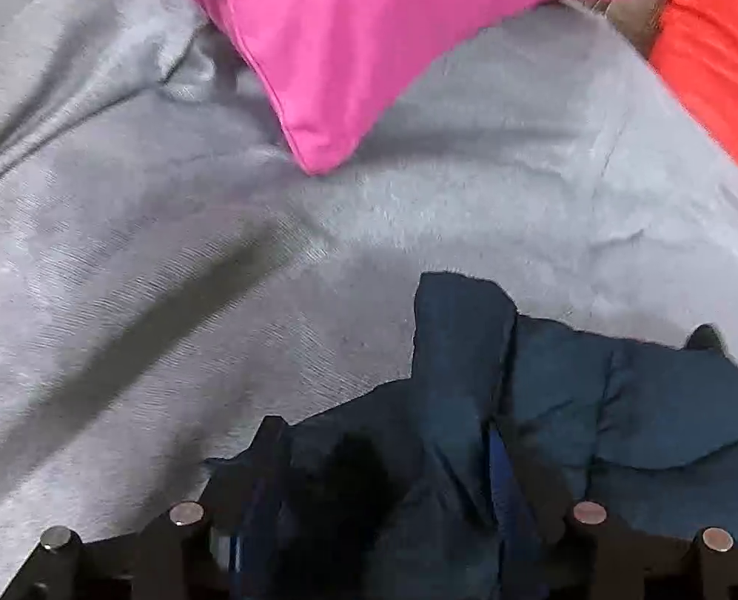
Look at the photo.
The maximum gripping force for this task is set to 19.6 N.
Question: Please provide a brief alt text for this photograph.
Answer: A robotic gripper is positioned over dark fabric on a grey cloth surface, with pink and red fabric items nearby.

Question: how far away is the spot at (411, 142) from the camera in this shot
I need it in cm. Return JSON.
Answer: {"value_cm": 26.2}

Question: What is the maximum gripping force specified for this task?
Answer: The maximum gripping force specified is 19.6 N.

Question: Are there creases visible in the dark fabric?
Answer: Yes, there are.

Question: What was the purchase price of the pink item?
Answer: The photograph does not show what the pink item cost, so its price cannot be determined.

